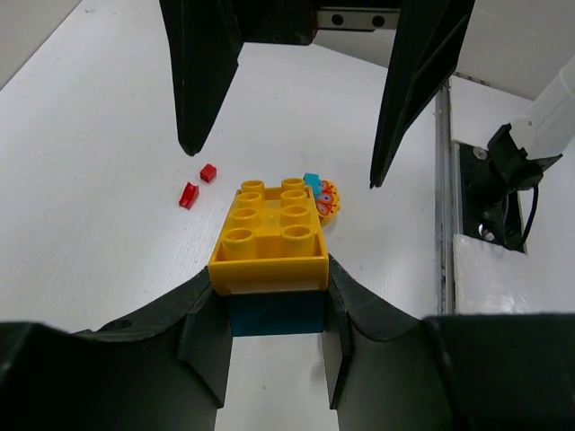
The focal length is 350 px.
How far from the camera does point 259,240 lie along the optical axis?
0.326 ft

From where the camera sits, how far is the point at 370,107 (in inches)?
26.16

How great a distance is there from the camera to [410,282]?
1.683 feet

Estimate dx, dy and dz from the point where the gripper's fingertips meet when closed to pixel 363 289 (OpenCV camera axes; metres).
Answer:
(0.026, 0.003, -0.051)

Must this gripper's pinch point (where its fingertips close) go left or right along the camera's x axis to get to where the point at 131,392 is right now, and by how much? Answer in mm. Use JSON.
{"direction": "left", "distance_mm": 20}

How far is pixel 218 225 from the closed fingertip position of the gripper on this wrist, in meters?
0.35

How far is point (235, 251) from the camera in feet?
0.31

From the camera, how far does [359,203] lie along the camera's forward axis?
1.829 feet

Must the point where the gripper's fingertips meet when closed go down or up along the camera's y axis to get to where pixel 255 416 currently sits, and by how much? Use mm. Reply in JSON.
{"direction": "down", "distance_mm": 205}

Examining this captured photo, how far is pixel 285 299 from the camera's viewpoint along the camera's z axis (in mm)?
102

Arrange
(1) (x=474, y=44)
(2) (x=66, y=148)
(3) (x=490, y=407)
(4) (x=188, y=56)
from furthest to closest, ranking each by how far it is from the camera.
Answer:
(1) (x=474, y=44) → (2) (x=66, y=148) → (4) (x=188, y=56) → (3) (x=490, y=407)

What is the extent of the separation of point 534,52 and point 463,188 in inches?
13.33

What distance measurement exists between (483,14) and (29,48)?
785mm

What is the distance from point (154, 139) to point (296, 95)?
264 mm

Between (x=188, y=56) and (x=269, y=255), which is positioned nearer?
(x=269, y=255)

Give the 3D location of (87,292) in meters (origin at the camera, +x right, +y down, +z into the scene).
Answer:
(-0.241, 0.085, 0.415)

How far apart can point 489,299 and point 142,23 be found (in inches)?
29.64

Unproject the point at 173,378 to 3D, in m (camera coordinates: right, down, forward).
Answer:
(-0.023, 0.031, 0.068)

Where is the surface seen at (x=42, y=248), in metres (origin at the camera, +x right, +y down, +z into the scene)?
(-0.304, 0.034, 0.427)

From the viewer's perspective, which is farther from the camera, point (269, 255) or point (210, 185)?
point (210, 185)

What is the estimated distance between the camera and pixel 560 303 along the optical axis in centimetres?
54.9

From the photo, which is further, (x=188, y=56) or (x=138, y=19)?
(x=138, y=19)

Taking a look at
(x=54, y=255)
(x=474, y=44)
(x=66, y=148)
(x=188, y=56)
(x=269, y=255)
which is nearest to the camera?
(x=269, y=255)

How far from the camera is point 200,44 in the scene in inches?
5.80

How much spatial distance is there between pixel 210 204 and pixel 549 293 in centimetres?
54.6

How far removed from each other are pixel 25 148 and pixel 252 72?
1.243ft

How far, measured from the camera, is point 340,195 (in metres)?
0.56
